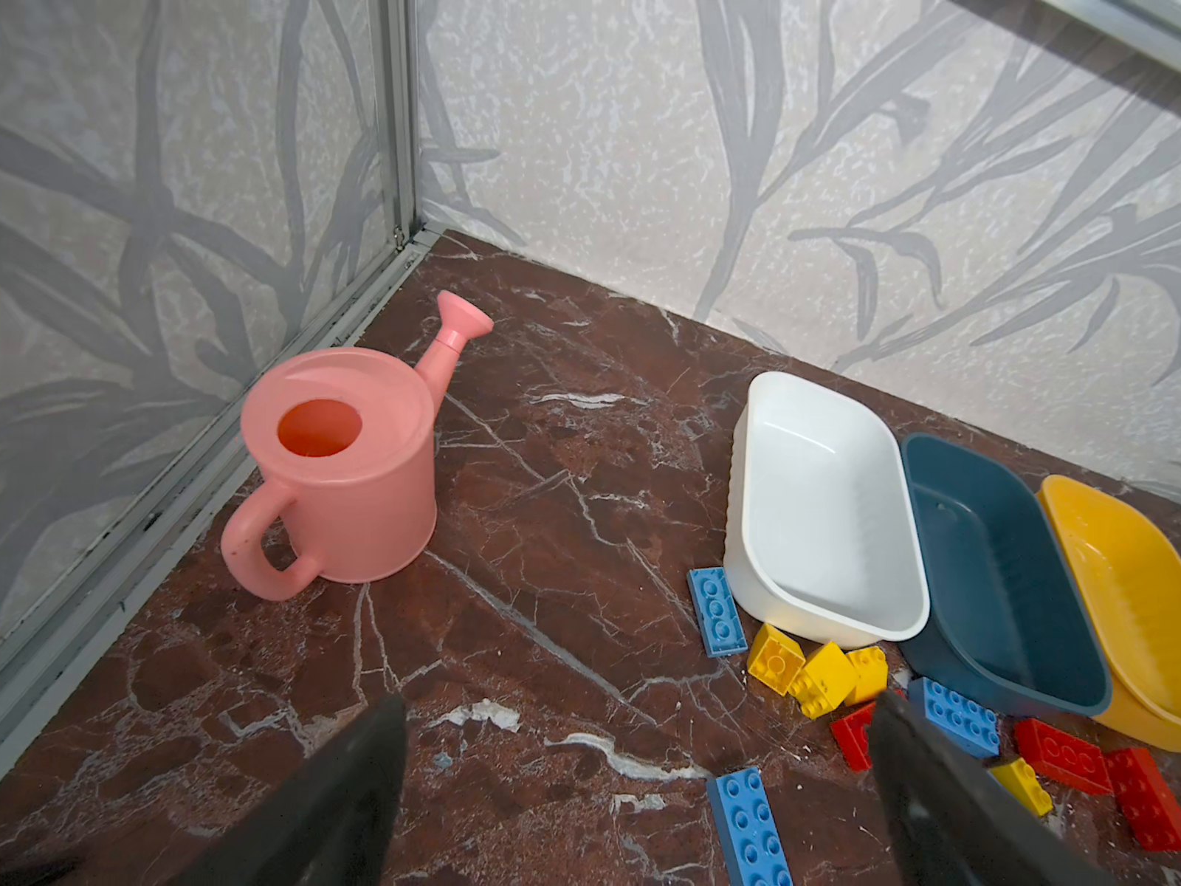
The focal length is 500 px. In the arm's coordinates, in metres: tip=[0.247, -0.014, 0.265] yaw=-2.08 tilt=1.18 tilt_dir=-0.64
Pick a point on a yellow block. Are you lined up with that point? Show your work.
Yellow block: pixel (824, 684)
Going straight down, the gripper lands at: (502, 825)
Offset right in the picture ≈ 0.216 m
Offset up in the picture ≈ 0.081 m
Picture right, in the arm's axes = (cos(yaw), sin(yaw)) = (cos(-2.08), sin(-2.08)) = (-0.487, -0.873)
Picture up, in the arm's axes = (-sin(yaw), cos(yaw)) = (0.873, -0.487)
Move = offset right × picture right + offset up × picture up = 0.216 × (-0.487, -0.873) + 0.081 × (0.873, -0.487) = (-0.034, -0.228) m
Goal = tip + move = (0.247, -0.014) + (-0.034, -0.228) = (0.213, -0.242) m
Distance to move = √((-0.034)² + (-0.228)²) = 0.231 m
Lined up (within 0.02 m)? 0.231 ≥ 0.02, so no
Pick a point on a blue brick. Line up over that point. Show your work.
Blue brick: pixel (750, 841)
Going straight down, the gripper lands at: (502, 825)
Offset right in the picture ≈ 0.148 m
Offset up in the picture ≈ -0.006 m
Picture right, in the arm's axes = (cos(yaw), sin(yaw)) = (cos(-2.08), sin(-2.08)) = (-0.487, -0.873)
Picture up, in the arm's axes = (-sin(yaw), cos(yaw)) = (0.873, -0.487)
Move = offset right × picture right + offset up × picture up = 0.148 × (-0.487, -0.873) + (-0.006) × (0.873, -0.487) = (-0.077, -0.126) m
Goal = tip + move = (0.247, -0.014) + (-0.077, -0.126) = (0.170, -0.140) m
Distance to move = √((-0.077)² + (-0.126)²) = 0.148 m
Lined up before the move (within 0.02 m)? 0.148 ≥ 0.02, so no
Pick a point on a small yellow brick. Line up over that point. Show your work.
Small yellow brick: pixel (774, 659)
Going straight down, the gripper lands at: (502, 825)
Offset right in the picture ≈ 0.187 m
Offset up in the picture ≈ 0.098 m
Picture right, in the arm's axes = (cos(yaw), sin(yaw)) = (cos(-2.08), sin(-2.08)) = (-0.487, -0.873)
Picture up, in the arm's axes = (-sin(yaw), cos(yaw)) = (0.873, -0.487)
Move = offset right × picture right + offset up × picture up = 0.187 × (-0.487, -0.873) + 0.098 × (0.873, -0.487) = (-0.006, -0.211) m
Goal = tip + move = (0.247, -0.014) + (-0.006, -0.211) = (0.241, -0.225) m
Distance to move = √((-0.006)² + (-0.211)²) = 0.211 m
Lined up before the move (within 0.02 m)? 0.211 ≥ 0.02, so no
